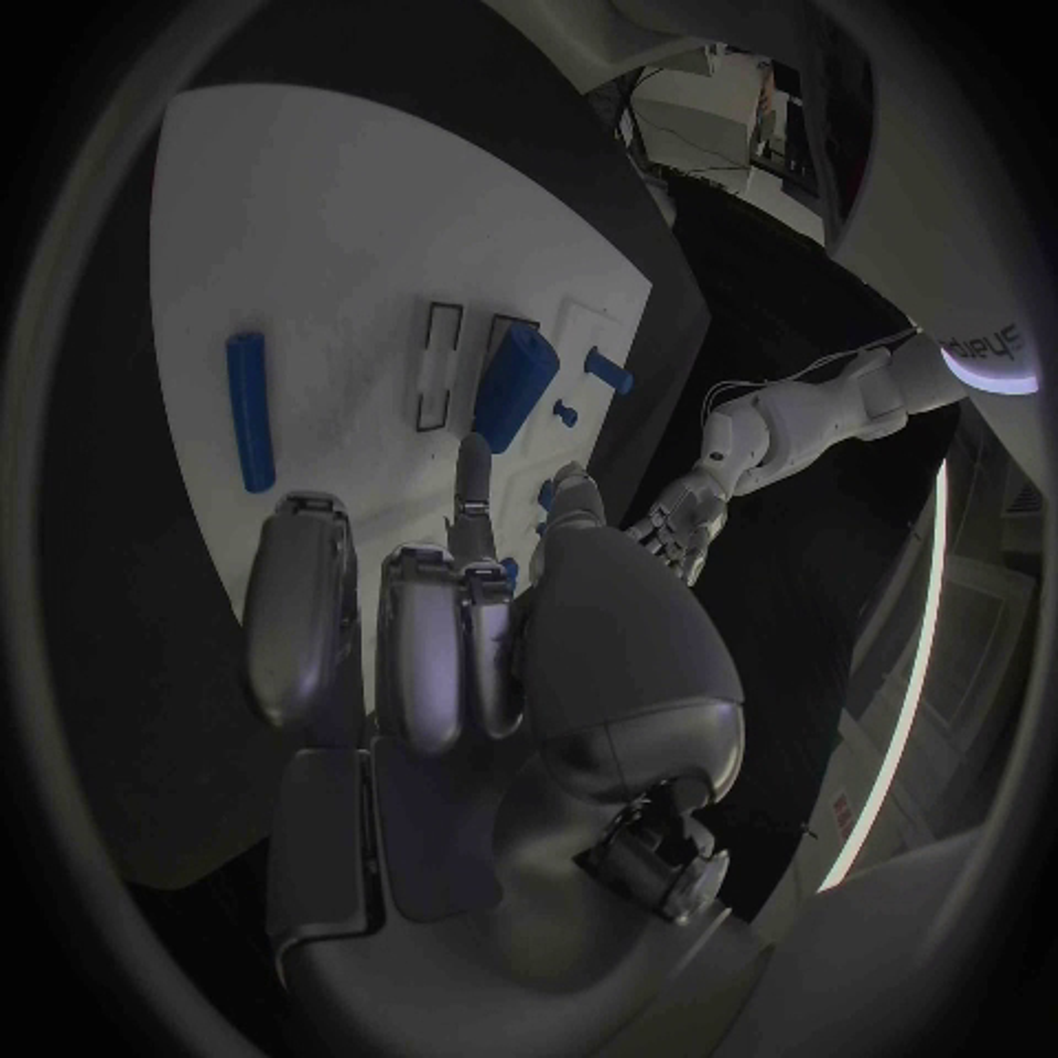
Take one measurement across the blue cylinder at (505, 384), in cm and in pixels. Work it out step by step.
Physical size ~ 3.1 cm
Edges: (487, 372), (534, 404)
Size in the image = sqrt((534 - 487)**2 + (404 - 372)**2) = 57 px
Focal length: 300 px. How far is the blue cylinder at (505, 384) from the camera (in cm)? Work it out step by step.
Distance = focal length * physical size / size in the image = 300 * 3.1 / 57 = 16.3 cm
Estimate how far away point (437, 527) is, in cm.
22.2
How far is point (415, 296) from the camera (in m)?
0.123
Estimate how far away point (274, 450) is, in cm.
10.6
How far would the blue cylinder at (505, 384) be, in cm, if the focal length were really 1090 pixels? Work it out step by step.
Distance = focal length * physical size / size in the image = 1090 * 3.1 / 57 = 59.3 cm
